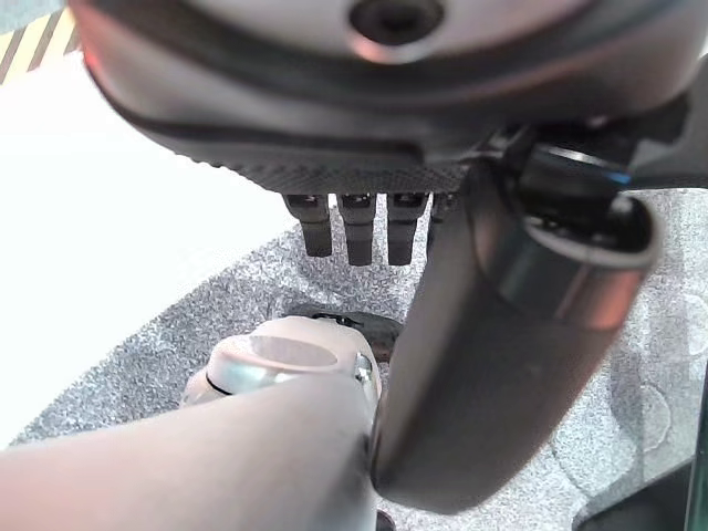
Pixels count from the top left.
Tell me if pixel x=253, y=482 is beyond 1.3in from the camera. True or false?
true

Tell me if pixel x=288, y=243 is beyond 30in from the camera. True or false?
false

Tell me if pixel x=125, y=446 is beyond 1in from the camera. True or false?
true

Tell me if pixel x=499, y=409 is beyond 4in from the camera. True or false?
false

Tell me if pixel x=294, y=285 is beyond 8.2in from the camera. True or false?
true

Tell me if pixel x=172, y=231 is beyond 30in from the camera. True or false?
false

